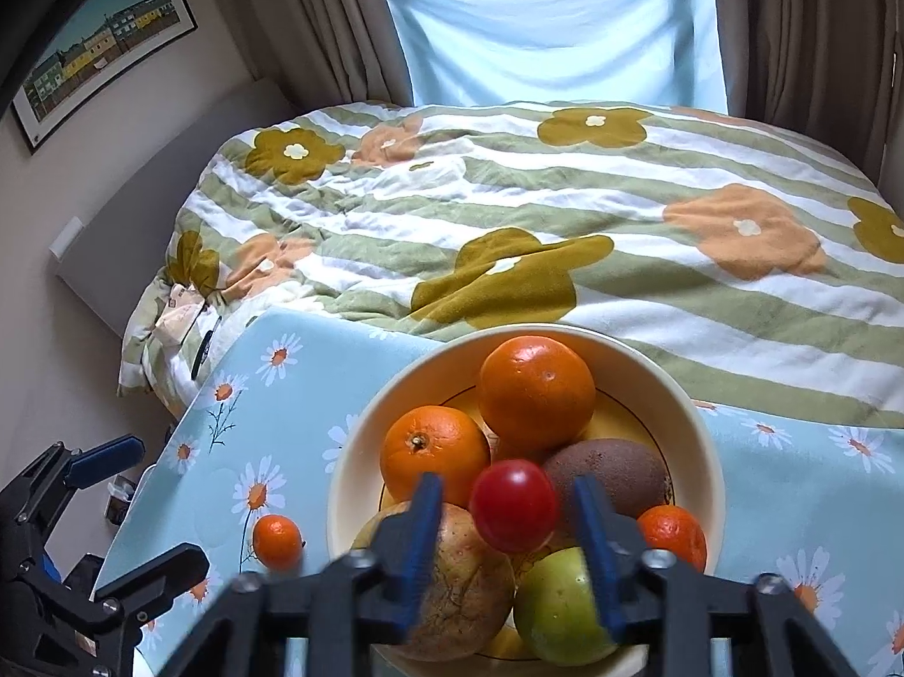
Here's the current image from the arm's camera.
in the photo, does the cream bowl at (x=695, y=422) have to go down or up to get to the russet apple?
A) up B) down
B)
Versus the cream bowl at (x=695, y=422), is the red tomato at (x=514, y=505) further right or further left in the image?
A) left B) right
A)
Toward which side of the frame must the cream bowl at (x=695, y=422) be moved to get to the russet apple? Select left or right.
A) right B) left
B)
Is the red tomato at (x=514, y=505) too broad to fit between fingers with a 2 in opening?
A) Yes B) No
B)
